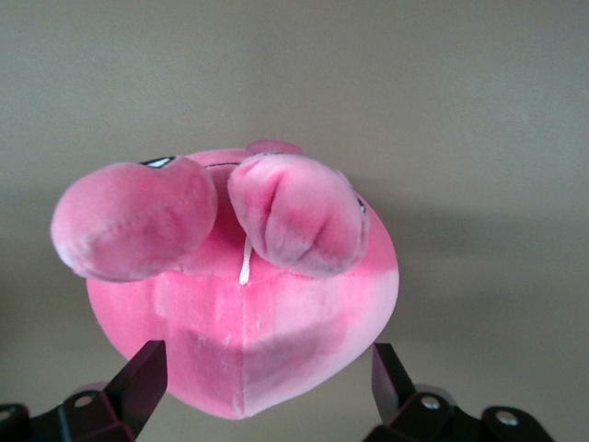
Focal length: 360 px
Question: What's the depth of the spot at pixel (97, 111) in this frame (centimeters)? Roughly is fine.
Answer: 27 centimeters

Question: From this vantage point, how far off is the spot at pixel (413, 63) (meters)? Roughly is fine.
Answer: 0.26 meters

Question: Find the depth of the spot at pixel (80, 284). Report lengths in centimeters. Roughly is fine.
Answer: 30 centimeters

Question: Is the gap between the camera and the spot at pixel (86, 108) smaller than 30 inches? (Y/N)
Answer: Y

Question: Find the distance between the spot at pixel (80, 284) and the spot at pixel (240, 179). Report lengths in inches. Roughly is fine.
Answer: 10 inches

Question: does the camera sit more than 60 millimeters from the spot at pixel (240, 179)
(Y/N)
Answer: Y

